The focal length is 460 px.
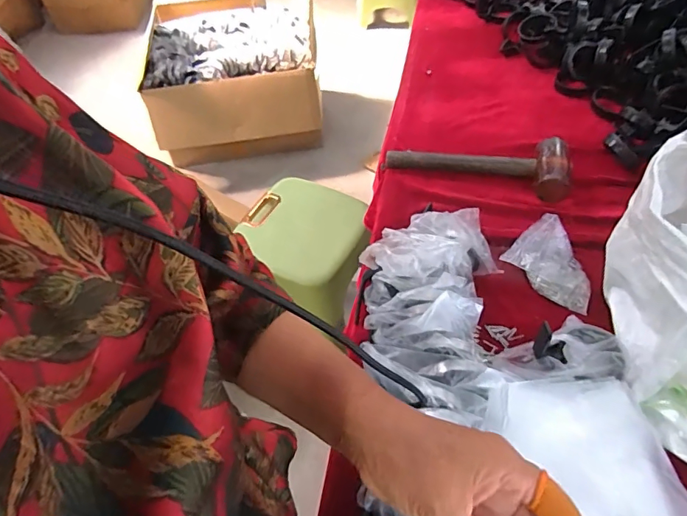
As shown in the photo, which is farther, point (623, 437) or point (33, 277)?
point (623, 437)

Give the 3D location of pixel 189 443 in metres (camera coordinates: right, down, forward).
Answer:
(-0.067, 0.080, 0.199)

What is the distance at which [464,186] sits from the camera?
757mm

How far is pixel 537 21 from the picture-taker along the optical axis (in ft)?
3.097

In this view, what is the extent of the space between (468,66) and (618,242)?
563 mm

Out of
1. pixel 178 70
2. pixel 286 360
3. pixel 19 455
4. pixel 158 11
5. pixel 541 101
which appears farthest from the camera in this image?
pixel 158 11

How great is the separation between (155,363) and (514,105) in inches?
33.63

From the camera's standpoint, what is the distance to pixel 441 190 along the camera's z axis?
755 mm

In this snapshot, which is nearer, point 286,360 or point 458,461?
point 458,461

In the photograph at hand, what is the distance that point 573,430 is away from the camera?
49.5 cm

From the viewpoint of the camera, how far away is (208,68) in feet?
5.487

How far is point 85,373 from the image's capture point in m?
0.202

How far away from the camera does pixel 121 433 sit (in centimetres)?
20.2

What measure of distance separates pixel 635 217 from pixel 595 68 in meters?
0.509

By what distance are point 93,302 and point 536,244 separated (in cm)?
59.8

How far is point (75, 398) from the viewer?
0.199m

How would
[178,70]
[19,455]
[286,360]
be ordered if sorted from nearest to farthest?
[19,455] < [286,360] < [178,70]

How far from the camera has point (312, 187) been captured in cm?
117.0

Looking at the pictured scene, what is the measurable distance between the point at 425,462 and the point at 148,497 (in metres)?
0.140

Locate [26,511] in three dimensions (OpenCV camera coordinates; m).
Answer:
(-0.125, 0.100, 0.180)

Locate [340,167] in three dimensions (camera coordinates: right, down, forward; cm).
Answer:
(-1.1, -37.3, 189.3)

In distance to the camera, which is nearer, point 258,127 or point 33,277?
point 33,277

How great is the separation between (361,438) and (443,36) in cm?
105.1
